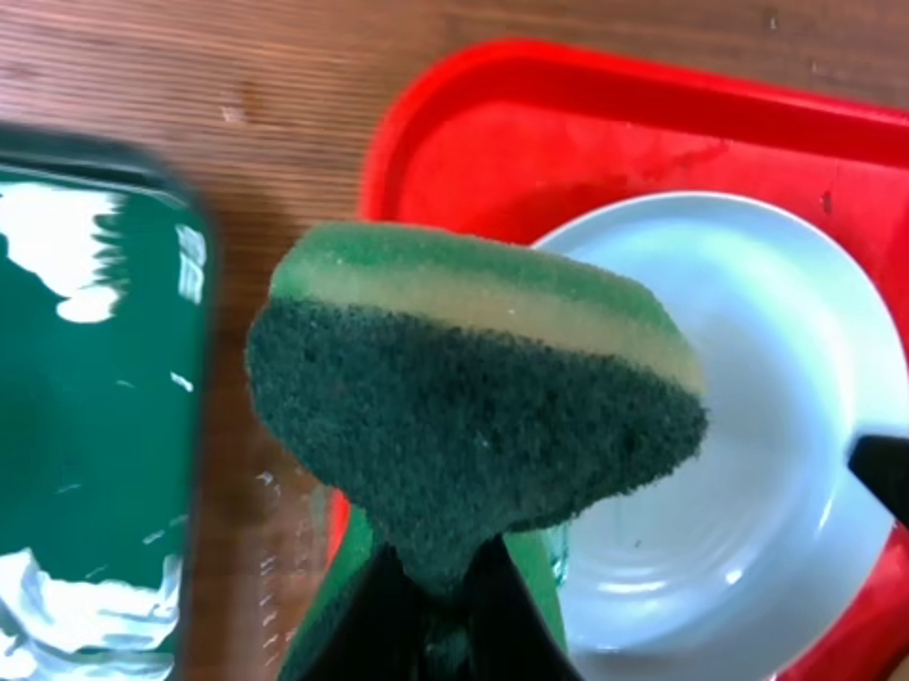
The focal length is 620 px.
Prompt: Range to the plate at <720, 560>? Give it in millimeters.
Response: 233 millimeters

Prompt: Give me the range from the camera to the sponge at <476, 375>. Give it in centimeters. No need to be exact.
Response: 7 centimeters

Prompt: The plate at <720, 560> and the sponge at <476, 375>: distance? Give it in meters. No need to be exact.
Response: 0.21 meters

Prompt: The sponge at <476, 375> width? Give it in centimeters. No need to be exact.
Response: 5 centimeters

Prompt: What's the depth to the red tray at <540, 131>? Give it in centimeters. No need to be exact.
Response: 20 centimeters

